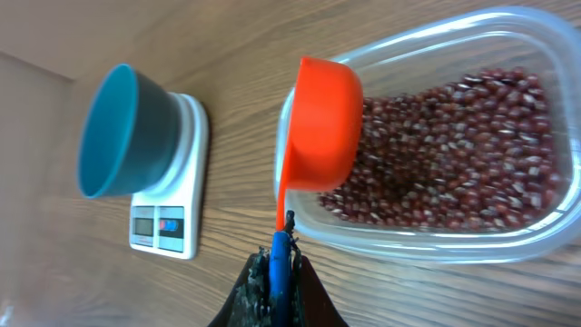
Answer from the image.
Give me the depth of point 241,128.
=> 354 millimetres
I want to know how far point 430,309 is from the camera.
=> 190 millimetres
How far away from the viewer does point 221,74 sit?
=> 407 millimetres
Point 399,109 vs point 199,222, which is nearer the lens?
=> Point 399,109
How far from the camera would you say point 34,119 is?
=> 919 millimetres
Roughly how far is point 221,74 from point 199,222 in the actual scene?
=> 200 millimetres
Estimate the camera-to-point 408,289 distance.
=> 201 millimetres
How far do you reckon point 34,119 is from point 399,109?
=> 1133 millimetres
